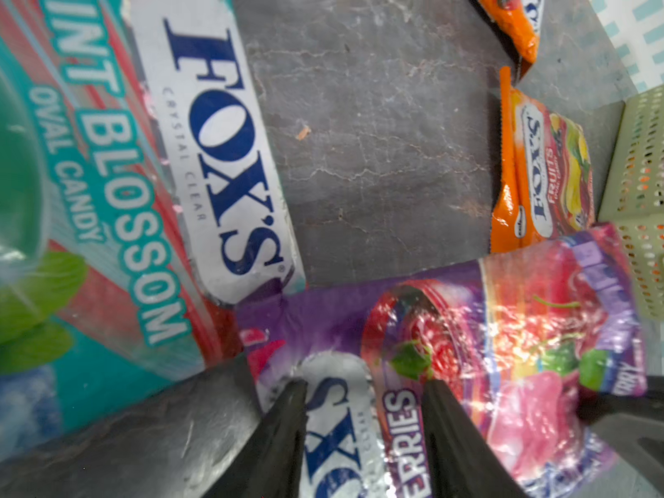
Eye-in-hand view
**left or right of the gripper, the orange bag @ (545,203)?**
right

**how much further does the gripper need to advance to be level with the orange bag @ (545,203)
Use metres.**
0.155 m ahead.

